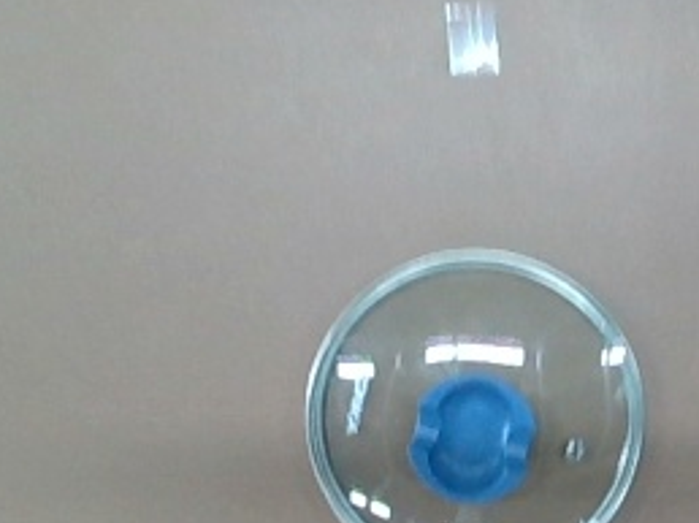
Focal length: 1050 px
- How much is the distance from the spot at x=345, y=489 to the spot at x=356, y=12, in cm? Just the number.
= 24.3
- Report the depth value at the spot at x=1, y=418. In cm, please. Just the number.
= 57.8
- camera to the lid at x=475, y=453 distance pls
In cm, please. Just the number. Don't guess: give can't see it if it isn't shown.
= 50.8
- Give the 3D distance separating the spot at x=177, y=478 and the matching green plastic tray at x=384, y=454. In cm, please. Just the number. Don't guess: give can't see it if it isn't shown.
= can't see it
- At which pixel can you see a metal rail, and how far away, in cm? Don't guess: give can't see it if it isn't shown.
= can't see it
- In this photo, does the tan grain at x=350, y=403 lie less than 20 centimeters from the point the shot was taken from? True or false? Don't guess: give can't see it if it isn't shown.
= can't see it
